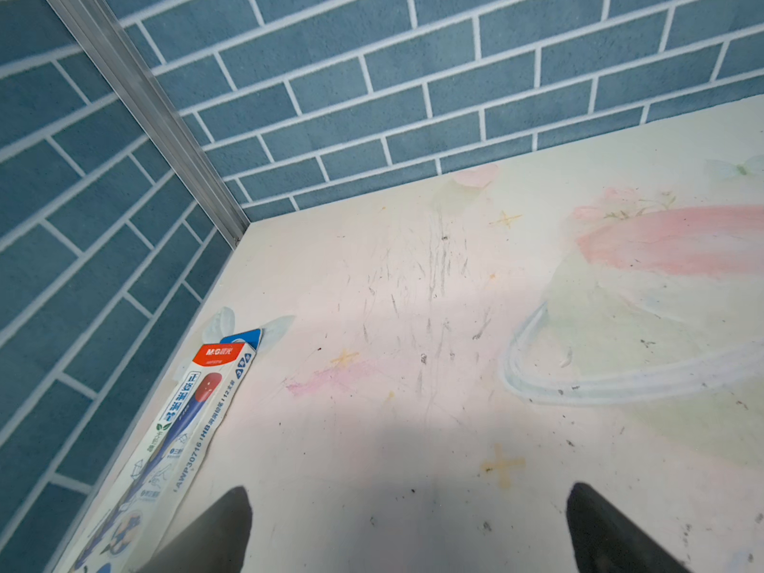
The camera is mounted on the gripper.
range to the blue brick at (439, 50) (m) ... 0.359
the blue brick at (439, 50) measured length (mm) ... 120
